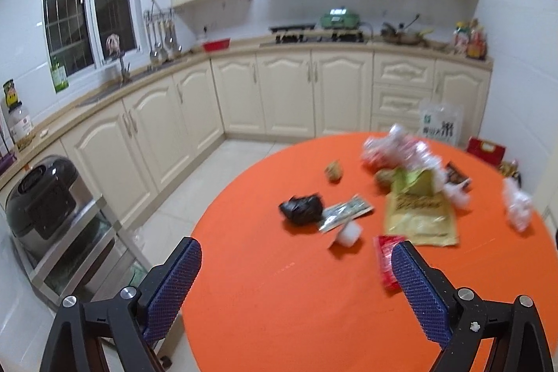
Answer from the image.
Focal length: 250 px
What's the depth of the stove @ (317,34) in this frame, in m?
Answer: Close to 1.591 m.
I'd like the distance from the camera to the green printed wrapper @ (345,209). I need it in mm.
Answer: Its depth is about 392 mm.
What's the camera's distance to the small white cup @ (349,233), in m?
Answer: Maybe 0.332 m.
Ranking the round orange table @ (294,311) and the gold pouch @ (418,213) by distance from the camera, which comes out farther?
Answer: The more distant is the gold pouch.
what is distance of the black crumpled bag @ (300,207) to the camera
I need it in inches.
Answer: The depth is 14.5 in.
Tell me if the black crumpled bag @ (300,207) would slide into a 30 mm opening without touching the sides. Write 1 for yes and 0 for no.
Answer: 0
